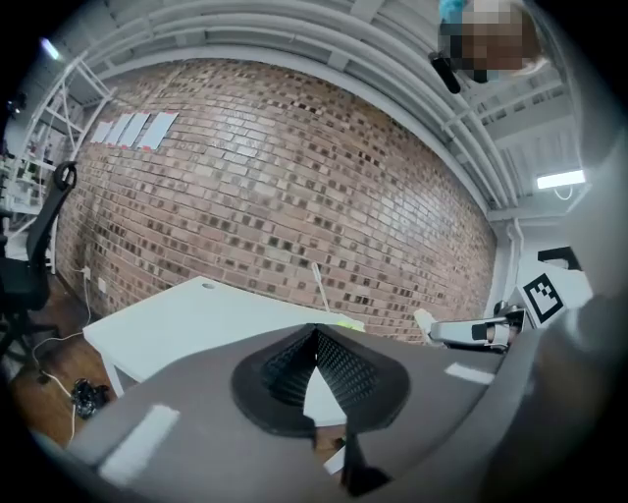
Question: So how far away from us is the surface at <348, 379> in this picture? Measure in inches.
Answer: About 2.6 inches from the camera.

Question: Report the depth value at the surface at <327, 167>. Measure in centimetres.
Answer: The depth is 79.7 centimetres.

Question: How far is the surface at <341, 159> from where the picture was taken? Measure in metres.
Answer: 0.819 metres from the camera.

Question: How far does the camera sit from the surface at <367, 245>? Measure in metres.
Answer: Estimated at 0.868 metres.

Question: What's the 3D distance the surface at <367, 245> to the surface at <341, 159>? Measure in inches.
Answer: Roughly 21.7 inches.

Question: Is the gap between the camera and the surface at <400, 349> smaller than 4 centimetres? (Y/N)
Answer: N.

